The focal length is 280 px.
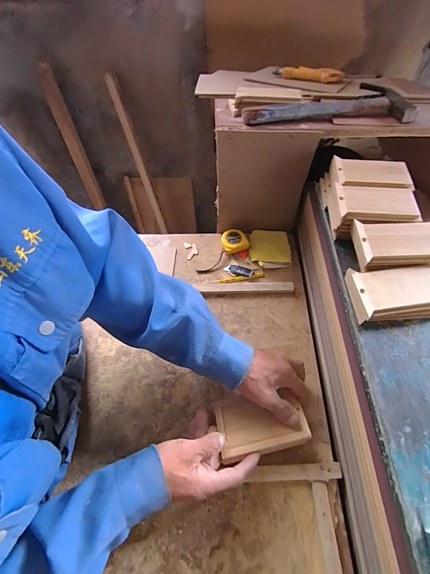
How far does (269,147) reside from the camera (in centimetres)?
48.8

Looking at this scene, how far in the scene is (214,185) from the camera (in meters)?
1.301

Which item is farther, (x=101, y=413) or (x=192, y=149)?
(x=192, y=149)

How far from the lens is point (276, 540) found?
0.388m

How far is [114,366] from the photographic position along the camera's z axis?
1.713ft

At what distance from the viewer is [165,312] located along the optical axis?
0.384 metres

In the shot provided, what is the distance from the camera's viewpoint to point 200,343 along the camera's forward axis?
0.376 meters

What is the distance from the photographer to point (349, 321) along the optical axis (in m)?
0.384

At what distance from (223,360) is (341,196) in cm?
30.0

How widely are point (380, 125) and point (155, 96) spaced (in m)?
0.847

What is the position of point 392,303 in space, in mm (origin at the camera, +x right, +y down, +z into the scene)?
(231, 21, 348)

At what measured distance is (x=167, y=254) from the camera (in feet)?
2.136

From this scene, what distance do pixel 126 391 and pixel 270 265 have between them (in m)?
0.370

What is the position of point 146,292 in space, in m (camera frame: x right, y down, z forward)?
(-0.090, 0.007, 0.393)

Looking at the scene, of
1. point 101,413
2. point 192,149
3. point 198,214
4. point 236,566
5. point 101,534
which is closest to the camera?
point 101,534

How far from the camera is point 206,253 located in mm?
645

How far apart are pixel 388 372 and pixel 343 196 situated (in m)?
0.258

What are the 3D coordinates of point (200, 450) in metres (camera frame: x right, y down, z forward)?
(-0.015, 0.201, 0.356)

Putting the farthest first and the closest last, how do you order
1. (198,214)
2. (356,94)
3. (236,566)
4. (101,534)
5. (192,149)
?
(198,214), (192,149), (356,94), (236,566), (101,534)

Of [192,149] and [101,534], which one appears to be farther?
[192,149]

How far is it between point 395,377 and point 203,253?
1.444ft

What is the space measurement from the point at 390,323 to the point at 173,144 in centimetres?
110.8

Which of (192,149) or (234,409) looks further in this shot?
(192,149)
